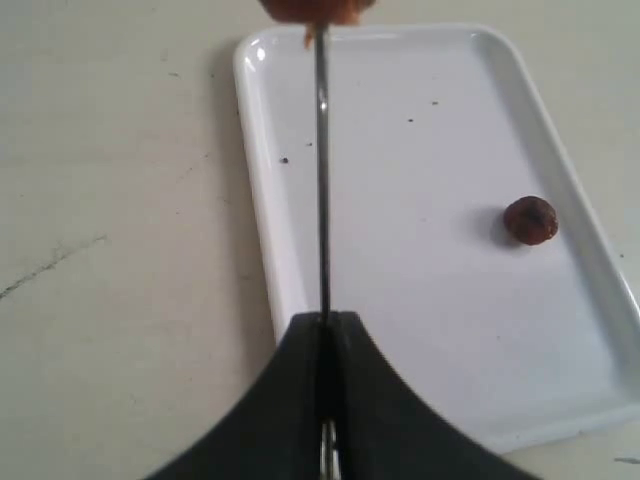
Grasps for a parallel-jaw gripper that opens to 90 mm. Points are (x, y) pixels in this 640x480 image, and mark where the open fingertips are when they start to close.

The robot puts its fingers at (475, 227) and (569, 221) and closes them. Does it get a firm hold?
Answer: Yes

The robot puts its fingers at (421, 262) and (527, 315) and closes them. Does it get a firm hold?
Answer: No

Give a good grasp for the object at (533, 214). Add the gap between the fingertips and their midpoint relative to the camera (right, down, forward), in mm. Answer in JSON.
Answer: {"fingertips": [[493, 194], [556, 260]], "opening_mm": 50, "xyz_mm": [117, 5, 282]}

